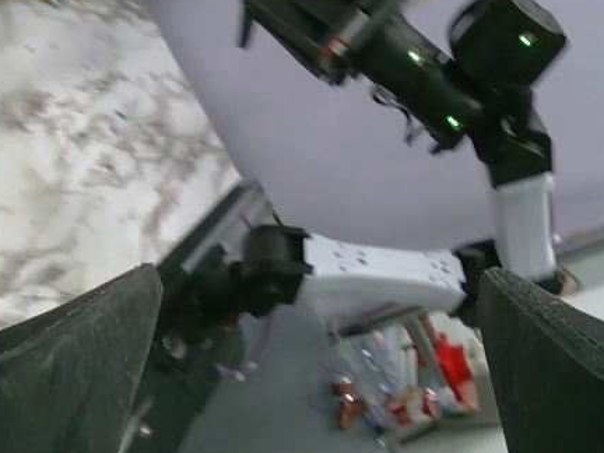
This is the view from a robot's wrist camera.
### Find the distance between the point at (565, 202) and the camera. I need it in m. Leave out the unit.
0.804

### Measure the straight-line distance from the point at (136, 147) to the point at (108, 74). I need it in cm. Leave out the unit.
9.5

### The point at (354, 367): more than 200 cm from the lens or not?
No.

